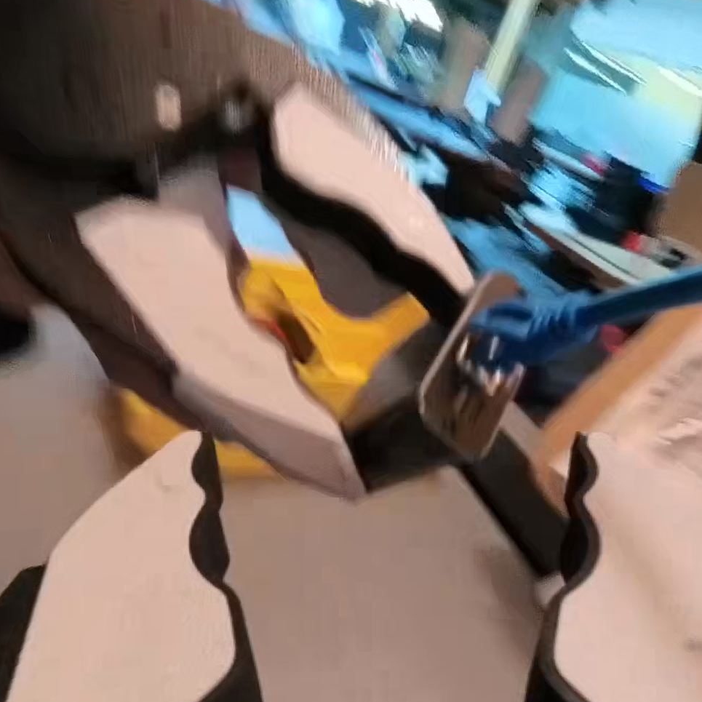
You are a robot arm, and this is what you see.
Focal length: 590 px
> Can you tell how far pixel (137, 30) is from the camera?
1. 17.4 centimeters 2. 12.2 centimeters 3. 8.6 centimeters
1
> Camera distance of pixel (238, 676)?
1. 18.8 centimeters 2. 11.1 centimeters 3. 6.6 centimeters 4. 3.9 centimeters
3
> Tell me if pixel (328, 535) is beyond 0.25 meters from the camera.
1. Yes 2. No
1
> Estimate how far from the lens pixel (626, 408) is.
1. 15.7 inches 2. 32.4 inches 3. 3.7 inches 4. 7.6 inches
1
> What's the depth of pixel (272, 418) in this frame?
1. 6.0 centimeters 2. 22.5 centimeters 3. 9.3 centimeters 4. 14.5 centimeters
4
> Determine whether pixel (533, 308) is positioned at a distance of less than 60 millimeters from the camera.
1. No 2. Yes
1
